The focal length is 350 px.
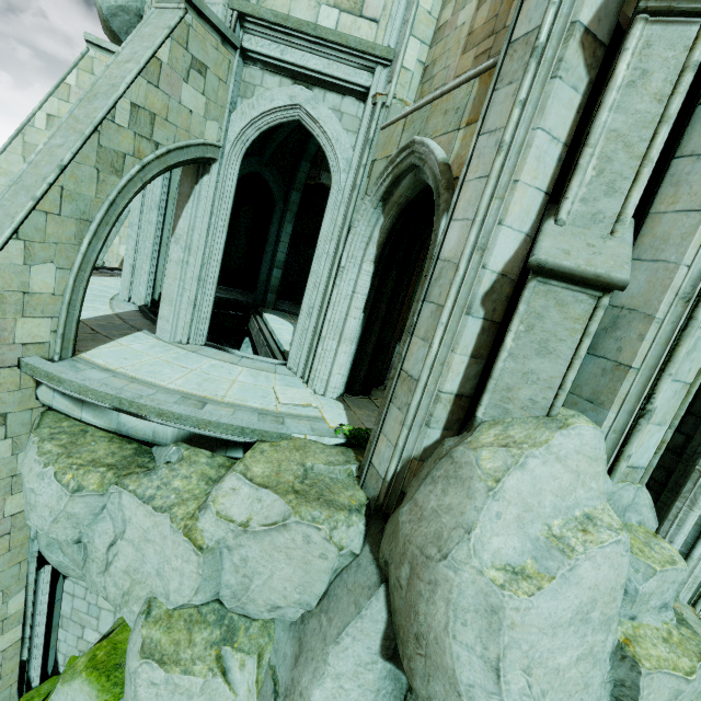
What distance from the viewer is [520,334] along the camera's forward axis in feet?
11.5

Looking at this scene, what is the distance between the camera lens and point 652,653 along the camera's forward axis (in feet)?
9.56

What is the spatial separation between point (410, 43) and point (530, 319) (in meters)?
6.50

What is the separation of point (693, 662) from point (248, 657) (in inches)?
183

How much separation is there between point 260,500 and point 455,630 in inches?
107

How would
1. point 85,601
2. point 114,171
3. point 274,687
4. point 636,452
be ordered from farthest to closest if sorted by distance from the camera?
point 85,601
point 114,171
point 274,687
point 636,452

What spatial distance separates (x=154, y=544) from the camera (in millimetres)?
4625

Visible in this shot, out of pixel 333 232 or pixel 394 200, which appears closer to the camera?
pixel 394 200

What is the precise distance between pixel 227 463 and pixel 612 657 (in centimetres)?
510

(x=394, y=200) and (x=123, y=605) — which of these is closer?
(x=123, y=605)

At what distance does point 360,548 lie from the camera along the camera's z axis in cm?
438

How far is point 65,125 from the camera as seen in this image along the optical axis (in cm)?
560

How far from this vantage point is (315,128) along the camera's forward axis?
7676mm

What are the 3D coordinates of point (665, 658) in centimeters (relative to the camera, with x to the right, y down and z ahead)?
(262, 256, 291)

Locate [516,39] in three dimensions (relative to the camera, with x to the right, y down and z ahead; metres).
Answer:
(1.78, -3.34, 3.77)

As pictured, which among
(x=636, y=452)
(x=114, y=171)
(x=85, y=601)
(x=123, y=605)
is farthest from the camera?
(x=85, y=601)

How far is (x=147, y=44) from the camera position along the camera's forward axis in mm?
5891

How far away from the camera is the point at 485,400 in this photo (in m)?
3.65

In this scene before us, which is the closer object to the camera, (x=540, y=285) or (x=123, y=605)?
(x=540, y=285)

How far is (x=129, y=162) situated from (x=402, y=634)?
787cm

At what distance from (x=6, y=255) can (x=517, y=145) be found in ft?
22.5

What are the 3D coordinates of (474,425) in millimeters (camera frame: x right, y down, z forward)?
(1320, 796, 3721)

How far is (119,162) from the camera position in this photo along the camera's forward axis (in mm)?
5934
